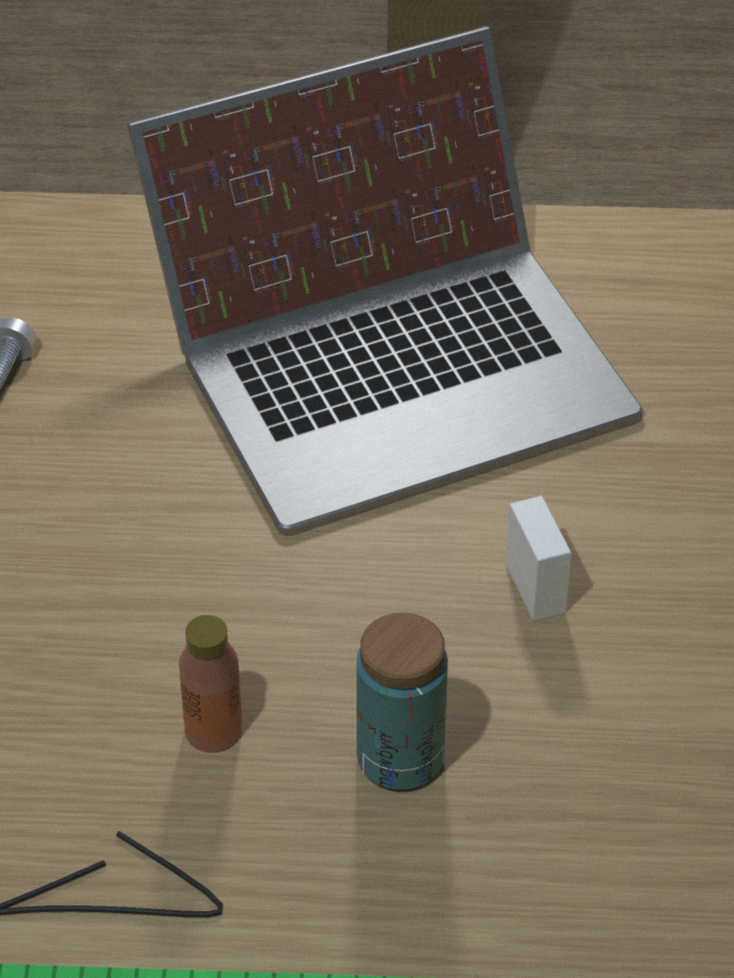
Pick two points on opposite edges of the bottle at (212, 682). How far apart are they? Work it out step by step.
Real size ≈ 4.2 cm
Edges: (181, 685), (239, 681)
Apparent size = sqrt((239 - 181)^2 + (685 - 681)^2) = 58 px
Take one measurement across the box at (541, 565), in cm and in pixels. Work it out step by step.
Real size ≈ 9.6 cm
Edges: (511, 503), (564, 613)
Apparent size = sqrt((564 - 511)^2 + (613 - 503)^2) = 122 px
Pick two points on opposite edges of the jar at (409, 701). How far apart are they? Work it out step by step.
Real size ≈ 6.3 cm
Edges: (356, 701), (445, 701)
Apparent size = 445 - 356 = 89 px
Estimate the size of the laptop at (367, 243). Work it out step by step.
Real size ≈ 36.9 cm
Edges: (312, 73), (445, 483)
Apparent size = sqrt((445 - 312)^2 + (483 - 73)^2) = 431 px
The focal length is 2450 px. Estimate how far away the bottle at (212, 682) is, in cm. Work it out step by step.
Depth = focal length * real size / apparent size = 2450 * 4.2 / 58 = 177.4 cm
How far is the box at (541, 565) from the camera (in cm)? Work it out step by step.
Depth = focal length * real size / apparent size = 2450 * 9.6 / 122 = 192.8 cm
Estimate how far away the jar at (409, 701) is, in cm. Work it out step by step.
Depth = focal length * real size / apparent size = 2450 * 6.3 / 89 = 173.4 cm
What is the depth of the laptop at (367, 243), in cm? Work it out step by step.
Depth = focal length * real size / apparent size = 2450 * 36.9 / 431 = 209.8 cm
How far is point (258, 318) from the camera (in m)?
2.098
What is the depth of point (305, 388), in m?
2.055
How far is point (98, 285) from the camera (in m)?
2.159
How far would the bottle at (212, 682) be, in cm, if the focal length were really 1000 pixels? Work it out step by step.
Depth = focal length * real size / apparent size = 1000 * 4.2 / 58 = 72.4 cm
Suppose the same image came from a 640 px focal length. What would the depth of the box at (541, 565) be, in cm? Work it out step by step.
Depth = focal length * real size / apparent size = 640 * 9.6 / 122 = 50.4 cm
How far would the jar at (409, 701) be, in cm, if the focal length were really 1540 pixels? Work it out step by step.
Depth = focal length * real size / apparent size = 1540 * 6.3 / 89 = 109.0 cm
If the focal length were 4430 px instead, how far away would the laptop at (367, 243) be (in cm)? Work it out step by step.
Depth = focal length * real size / apparent size = 4430 * 36.9 / 431 = 379.3 cm
